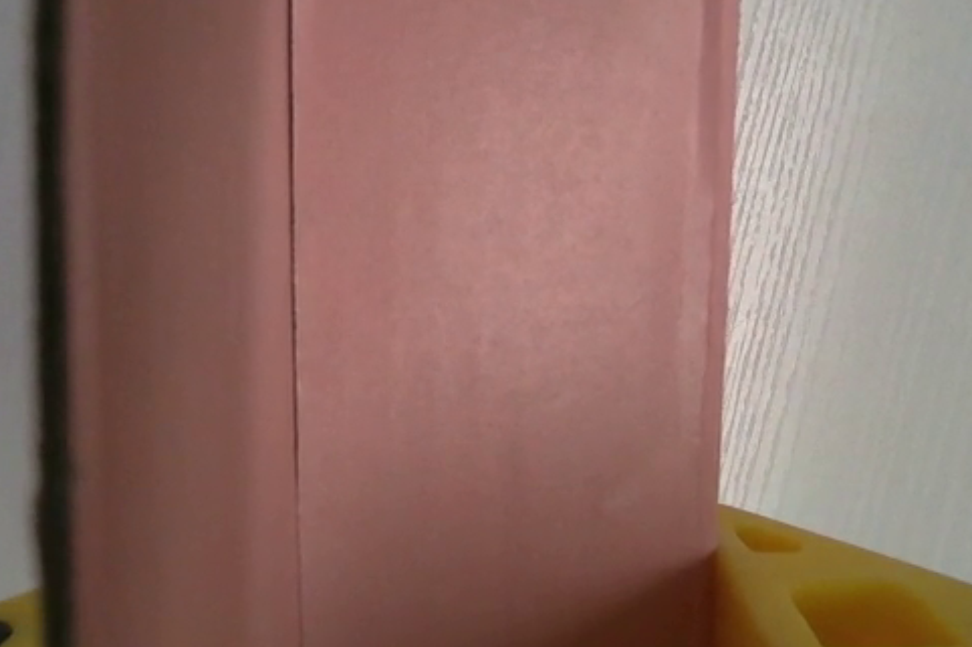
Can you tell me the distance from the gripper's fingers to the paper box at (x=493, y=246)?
The gap is 4.3 cm.

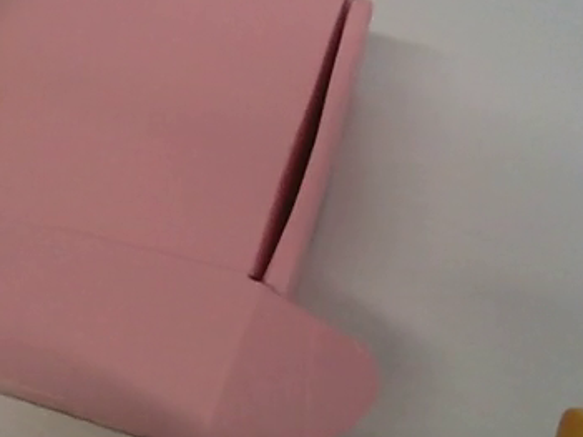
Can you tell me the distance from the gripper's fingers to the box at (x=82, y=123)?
The gap is 11.0 cm.

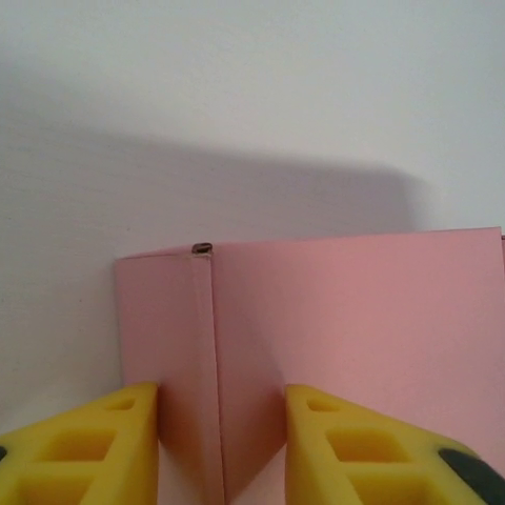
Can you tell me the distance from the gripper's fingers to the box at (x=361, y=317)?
The gap is 4.2 cm.

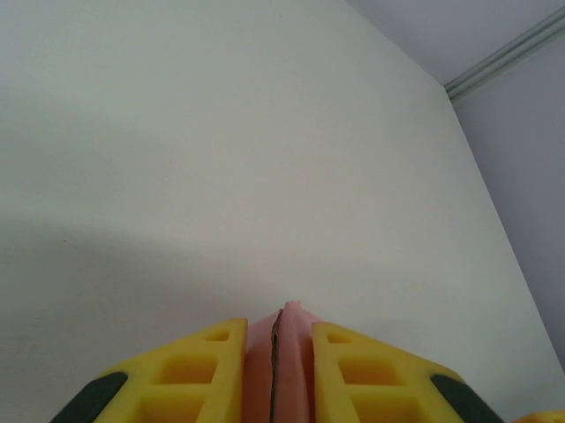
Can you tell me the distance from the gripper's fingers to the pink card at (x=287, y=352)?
The gap is 2.0 cm.

